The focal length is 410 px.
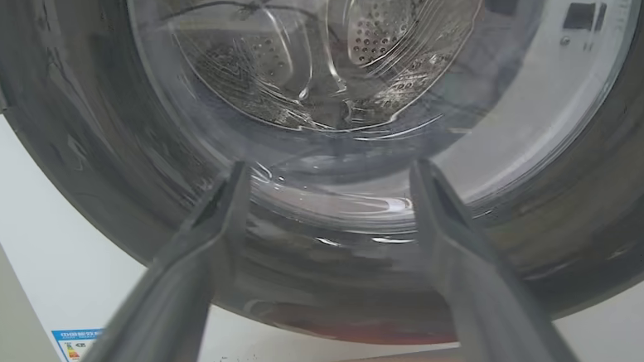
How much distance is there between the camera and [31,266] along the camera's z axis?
0.399 meters

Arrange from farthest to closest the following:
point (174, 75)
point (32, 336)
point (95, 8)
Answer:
1. point (32, 336)
2. point (174, 75)
3. point (95, 8)

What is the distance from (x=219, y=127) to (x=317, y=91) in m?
0.094

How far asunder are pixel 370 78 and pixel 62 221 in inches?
11.97

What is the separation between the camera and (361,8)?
0.333m

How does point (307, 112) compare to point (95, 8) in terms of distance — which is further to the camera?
point (307, 112)

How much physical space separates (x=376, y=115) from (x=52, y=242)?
0.322 m

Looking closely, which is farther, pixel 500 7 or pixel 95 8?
pixel 500 7

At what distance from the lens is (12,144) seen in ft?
1.047

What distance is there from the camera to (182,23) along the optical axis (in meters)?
0.308

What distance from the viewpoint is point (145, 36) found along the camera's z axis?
29.9 centimetres

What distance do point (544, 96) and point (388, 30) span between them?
0.157 metres

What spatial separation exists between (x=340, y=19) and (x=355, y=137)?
11.1 centimetres

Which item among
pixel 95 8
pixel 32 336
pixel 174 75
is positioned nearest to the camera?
pixel 95 8

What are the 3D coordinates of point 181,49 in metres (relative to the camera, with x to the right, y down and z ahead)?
(-0.110, -0.104, 0.318)

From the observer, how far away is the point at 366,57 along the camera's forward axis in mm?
360

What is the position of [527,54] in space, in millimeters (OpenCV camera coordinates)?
(181, -111, 344)

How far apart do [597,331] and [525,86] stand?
0.507 metres

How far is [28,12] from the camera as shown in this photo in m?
0.245

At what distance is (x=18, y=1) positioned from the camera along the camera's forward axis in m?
0.240

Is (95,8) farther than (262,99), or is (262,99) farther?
(262,99)

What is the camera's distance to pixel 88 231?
14.88 inches

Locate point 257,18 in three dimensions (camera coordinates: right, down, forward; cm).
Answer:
(-5.3, -13.2, 32.6)
